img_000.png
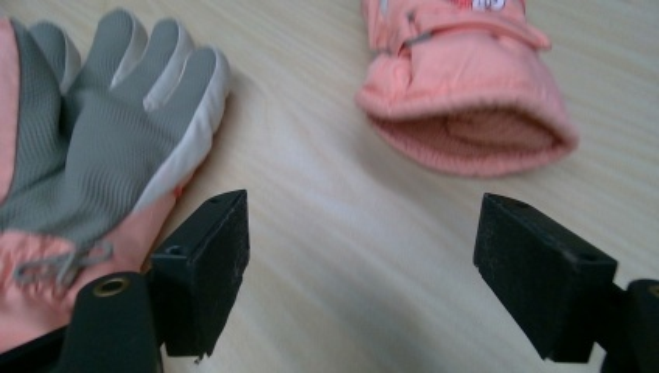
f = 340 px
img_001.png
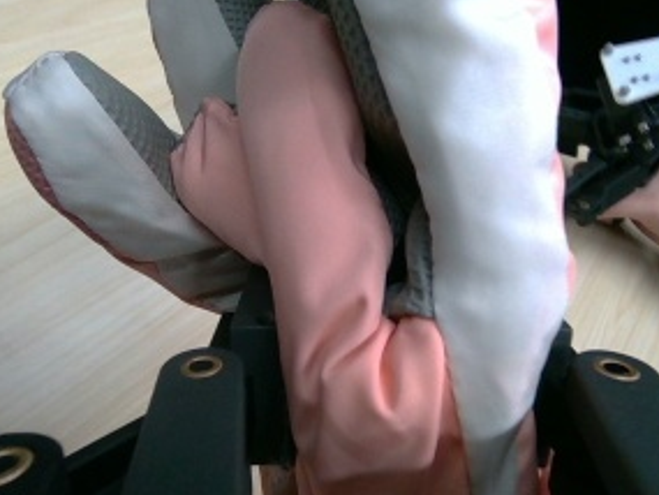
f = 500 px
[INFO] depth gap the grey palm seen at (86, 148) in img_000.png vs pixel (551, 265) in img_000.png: 68 mm
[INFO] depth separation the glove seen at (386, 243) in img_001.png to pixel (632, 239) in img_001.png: 397 mm
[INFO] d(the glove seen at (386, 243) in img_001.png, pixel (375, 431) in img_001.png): 27 mm
